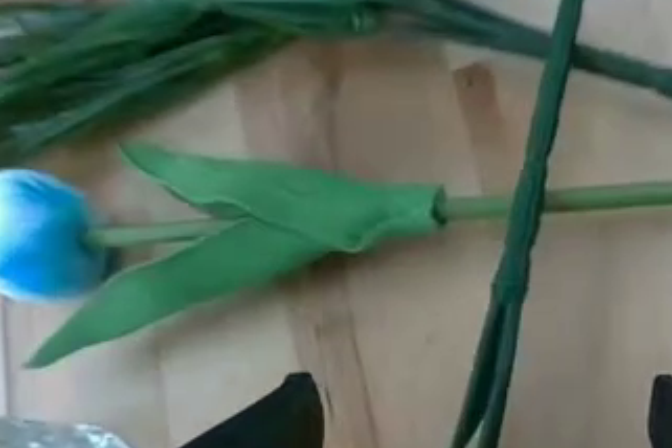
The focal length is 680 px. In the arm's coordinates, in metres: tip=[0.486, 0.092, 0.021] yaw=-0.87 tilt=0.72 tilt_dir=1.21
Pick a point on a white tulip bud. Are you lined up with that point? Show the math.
White tulip bud: at (7, 233)
Going straight down, the gripper lands at: (532, 413)
Gap right in the picture ~ -0.116 m
Gap up in the picture ~ 0.043 m
Picture right, in the arm's axes = (cos(yaw), sin(yaw)) = (cos(-0.87), sin(-0.87)) = (0.645, -0.764)
Picture up, in the arm's axes = (-sin(yaw), cos(yaw)) = (0.764, 0.645)
Move = gap right * picture right + gap up * picture up = -0.116 * (0.645, -0.764) + 0.043 * (0.764, 0.645) = (-0.042, 0.116) m
Target = tip + move = (0.486, 0.092) + (-0.042, 0.116) = (0.444, 0.208) m
Length of the move = sqrt((-0.042)**2 + 0.116**2) = 0.123 m
Lined up (within 0.02 m)? 0.123 >= 0.02, so no
